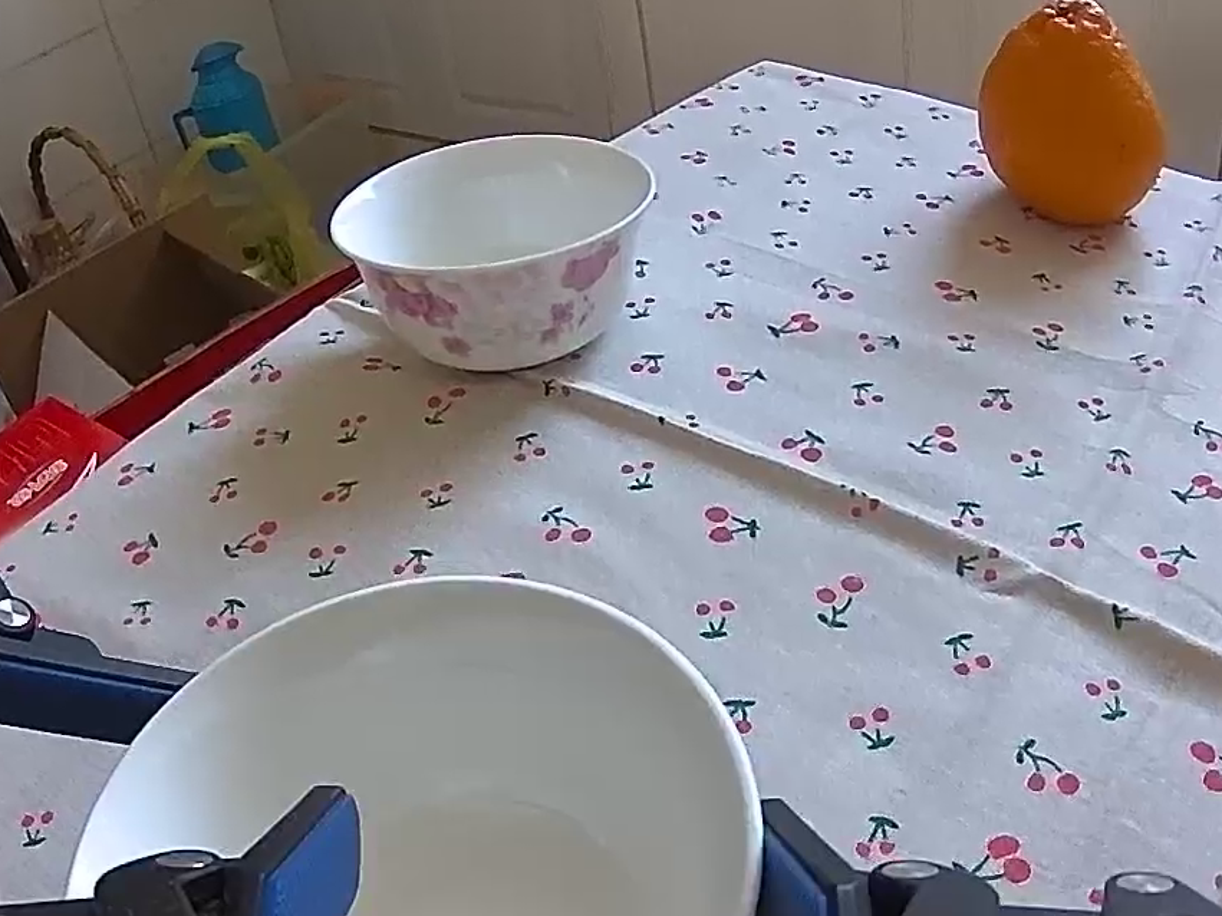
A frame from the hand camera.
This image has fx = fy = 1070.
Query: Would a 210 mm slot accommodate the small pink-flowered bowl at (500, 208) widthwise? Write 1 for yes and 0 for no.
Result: 1
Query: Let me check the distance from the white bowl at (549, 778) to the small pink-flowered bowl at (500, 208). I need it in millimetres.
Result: I'd say 284 mm.
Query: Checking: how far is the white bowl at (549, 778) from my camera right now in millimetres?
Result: The white bowl at (549, 778) sits about 170 mm away.
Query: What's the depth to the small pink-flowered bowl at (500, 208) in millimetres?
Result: Approximately 395 mm.
